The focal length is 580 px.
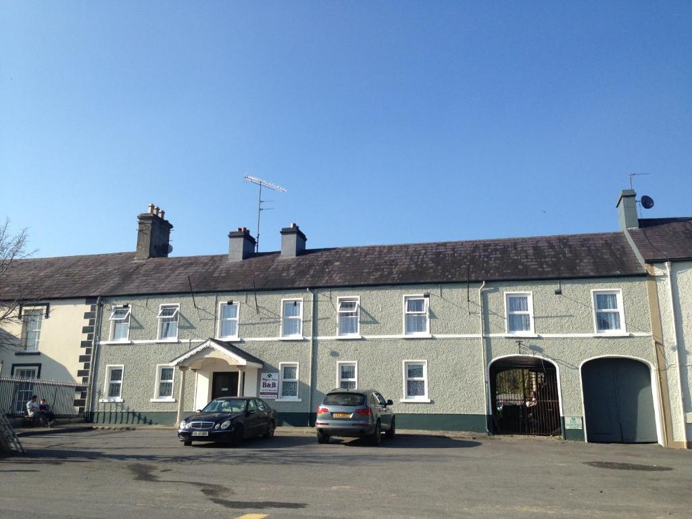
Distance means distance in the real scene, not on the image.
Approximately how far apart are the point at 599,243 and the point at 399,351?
924 cm

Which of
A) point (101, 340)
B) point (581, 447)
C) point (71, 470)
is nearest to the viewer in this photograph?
point (71, 470)

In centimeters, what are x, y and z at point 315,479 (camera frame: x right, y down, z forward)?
(-55, 399, 1062)

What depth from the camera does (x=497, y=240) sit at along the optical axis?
83.1 feet

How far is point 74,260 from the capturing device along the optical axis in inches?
1211

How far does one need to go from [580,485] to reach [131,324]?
67.9 feet

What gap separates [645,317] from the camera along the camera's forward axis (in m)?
20.9

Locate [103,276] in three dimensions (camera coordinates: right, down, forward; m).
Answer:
(-11.78, 0.80, 28.44)

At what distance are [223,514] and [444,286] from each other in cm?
1644

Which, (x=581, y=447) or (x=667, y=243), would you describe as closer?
(x=581, y=447)

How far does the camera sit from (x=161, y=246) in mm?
30734

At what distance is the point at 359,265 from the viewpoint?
25.3 metres

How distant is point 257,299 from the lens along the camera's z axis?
2497cm

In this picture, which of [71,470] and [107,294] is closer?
[71,470]

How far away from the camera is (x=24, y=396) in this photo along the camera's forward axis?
2427 cm

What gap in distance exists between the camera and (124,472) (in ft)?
37.5

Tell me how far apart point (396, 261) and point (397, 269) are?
2.38 ft

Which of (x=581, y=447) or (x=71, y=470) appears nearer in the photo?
(x=71, y=470)

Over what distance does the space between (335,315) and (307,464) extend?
37.9 feet

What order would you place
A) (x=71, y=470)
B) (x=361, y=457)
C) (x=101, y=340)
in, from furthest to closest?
1. (x=101, y=340)
2. (x=361, y=457)
3. (x=71, y=470)

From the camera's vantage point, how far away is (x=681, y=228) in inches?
904

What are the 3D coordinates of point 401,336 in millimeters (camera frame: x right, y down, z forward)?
(2161, 3036, 22953)

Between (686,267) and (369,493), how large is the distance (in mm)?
16819
